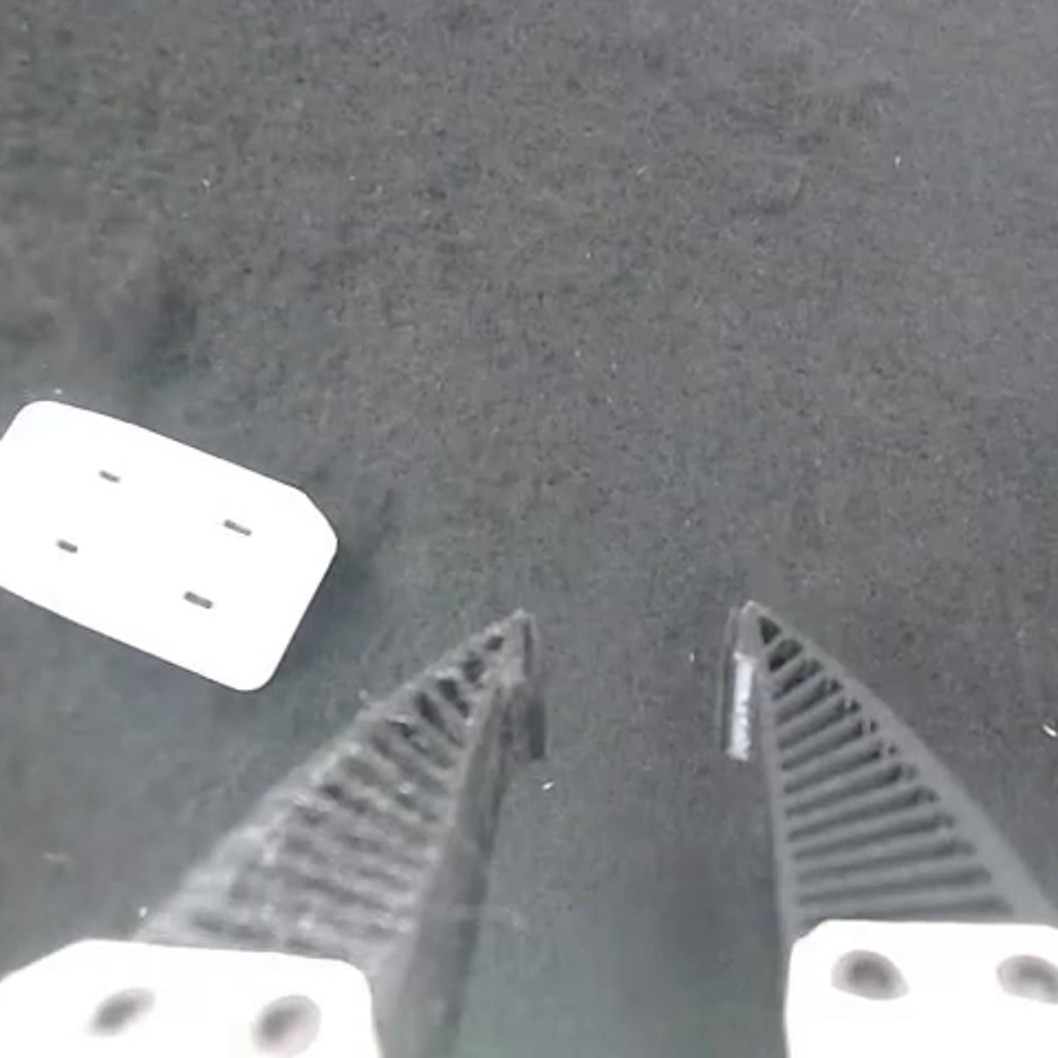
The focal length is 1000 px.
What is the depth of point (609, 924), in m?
0.15
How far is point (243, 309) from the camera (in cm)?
18.4
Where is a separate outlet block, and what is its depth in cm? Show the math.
Location: (142, 543)
Endpoints: (84, 627), (164, 438)
Span in the image = √((164 - 84)² + (627 - 438)²) = 205 px
True span ≈ 3.1 cm
Distance from the camera = focal length × true span / span in the image = 1000 × 3.1 / 205 = 15.1 cm
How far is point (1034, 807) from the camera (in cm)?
16.5
